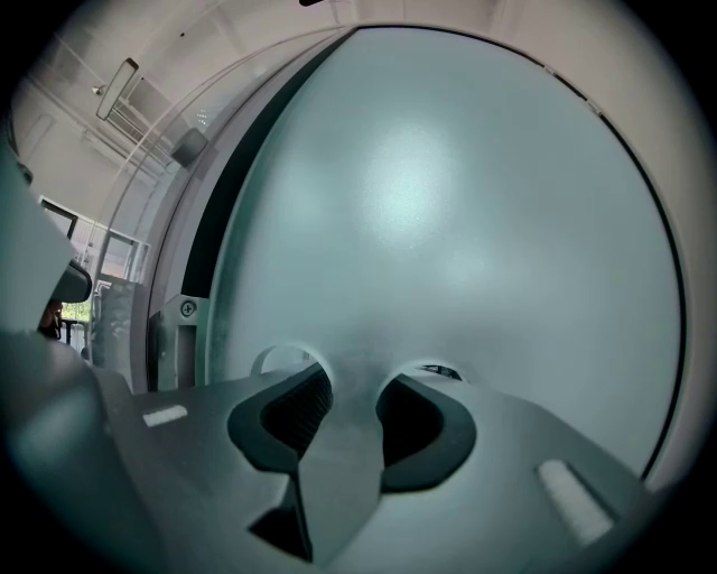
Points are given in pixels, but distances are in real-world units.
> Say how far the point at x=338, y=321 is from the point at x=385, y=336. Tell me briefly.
Best guess: 1.3 in.
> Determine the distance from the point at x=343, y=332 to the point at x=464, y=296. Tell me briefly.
Just about 3.4 in.
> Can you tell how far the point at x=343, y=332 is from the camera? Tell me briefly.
About 4.2 in from the camera.
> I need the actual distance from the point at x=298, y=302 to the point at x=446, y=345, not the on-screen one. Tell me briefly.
Around 4.1 in, point to point.
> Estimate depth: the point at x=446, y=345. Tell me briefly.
Depth: 4.1 in.
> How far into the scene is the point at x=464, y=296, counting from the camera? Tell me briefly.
Close to 4.2 in.
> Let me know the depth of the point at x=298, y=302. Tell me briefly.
It's 4.4 in away.
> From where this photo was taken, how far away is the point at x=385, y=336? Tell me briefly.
It's 4.2 in away.
